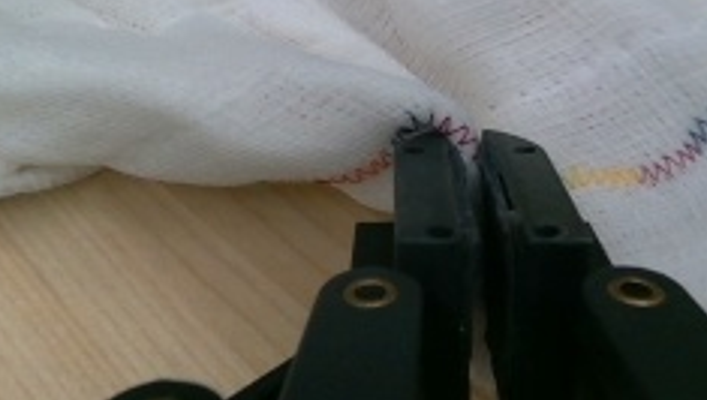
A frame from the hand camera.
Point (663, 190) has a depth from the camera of 11.3 centimetres.
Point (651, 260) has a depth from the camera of 10.9 centimetres.
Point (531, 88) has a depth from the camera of 11.8 centimetres.
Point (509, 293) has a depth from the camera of 7.6 centimetres.
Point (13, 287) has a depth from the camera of 12.8 centimetres.
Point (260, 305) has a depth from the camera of 12.7 centimetres.
